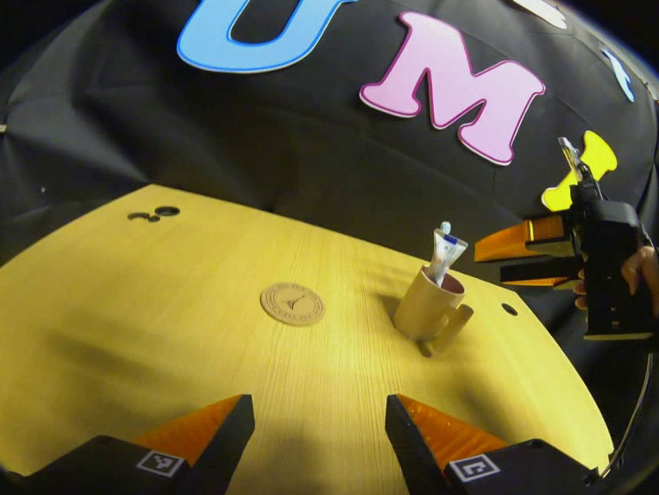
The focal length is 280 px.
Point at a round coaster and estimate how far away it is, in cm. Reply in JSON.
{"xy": [292, 304], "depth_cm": 36.8}
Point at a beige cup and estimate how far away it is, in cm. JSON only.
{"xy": [429, 309], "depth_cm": 35.7}
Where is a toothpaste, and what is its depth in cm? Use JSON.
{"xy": [442, 255], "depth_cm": 34.1}
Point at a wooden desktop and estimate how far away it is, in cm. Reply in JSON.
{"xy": [119, 325], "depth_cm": 23.8}
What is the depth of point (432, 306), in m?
0.35
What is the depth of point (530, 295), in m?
0.70
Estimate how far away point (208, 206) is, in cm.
55.6
